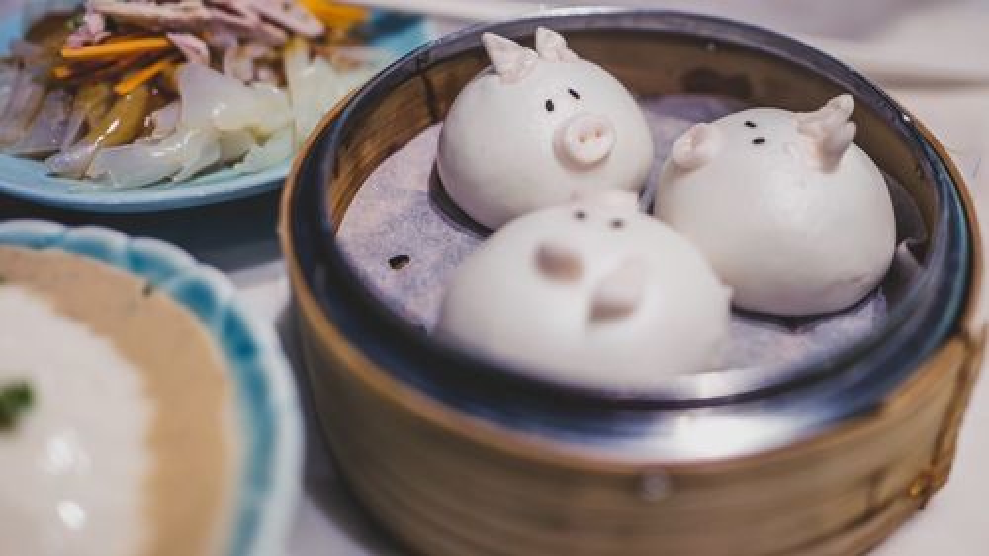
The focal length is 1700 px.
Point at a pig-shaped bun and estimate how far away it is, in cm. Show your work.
Location: (588, 297)
Endpoints: (448, 289), (728, 305)
Apparent size = sqrt((728 - 448)**2 + (305 - 289)**2) = 280 px
Real size ~ 6.3 cm
Distance from the camera = focal length * real size / apparent size = 1700 * 6.3 / 280 = 38.2 cm
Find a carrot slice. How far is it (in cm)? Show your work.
Location: (117, 48)
Endpoints: (62, 54), (171, 42)
Apparent size = sqrt((171 - 62)**2 + (54 - 42)**2) = 110 px
Real size ~ 3.4 cm
Distance from the camera = focal length * real size / apparent size = 1700 * 3.4 / 110 = 52.5 cm
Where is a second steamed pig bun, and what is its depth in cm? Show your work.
Location: (782, 208)
Endpoints: (675, 145), (887, 268)
Apparent size = sqrt((887 - 675)**2 + (268 - 145)**2) = 245 px
Real size ~ 6.0 cm
Distance from the camera = focal length * real size / apparent size = 1700 * 6.0 / 245 = 41.6 cm
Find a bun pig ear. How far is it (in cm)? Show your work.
Location: (829, 131)
Endpoints: (819, 167), (839, 95)
Apparent size = sqrt((839 - 819)**2 + (167 - 95)**2) = 75 px
Real size ~ 1.8 cm
Distance from the camera = focal length * real size / apparent size = 1700 * 1.8 / 75 = 40.8 cm
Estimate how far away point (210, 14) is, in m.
0.539
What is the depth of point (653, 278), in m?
0.381
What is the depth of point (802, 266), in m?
0.414
